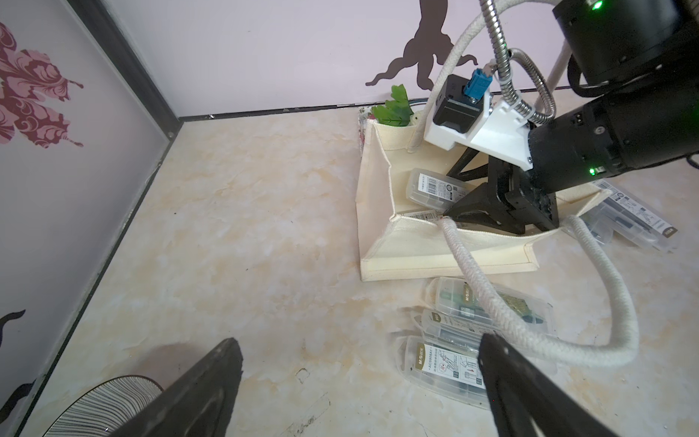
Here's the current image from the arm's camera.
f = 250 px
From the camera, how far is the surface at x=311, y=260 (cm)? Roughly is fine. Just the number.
36
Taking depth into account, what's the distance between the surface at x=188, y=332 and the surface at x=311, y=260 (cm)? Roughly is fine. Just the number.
17
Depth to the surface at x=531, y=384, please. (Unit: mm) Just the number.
69
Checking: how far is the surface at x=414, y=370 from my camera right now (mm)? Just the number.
262
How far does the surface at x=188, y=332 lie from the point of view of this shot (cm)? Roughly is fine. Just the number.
32
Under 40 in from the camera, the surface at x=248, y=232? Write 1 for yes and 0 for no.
1
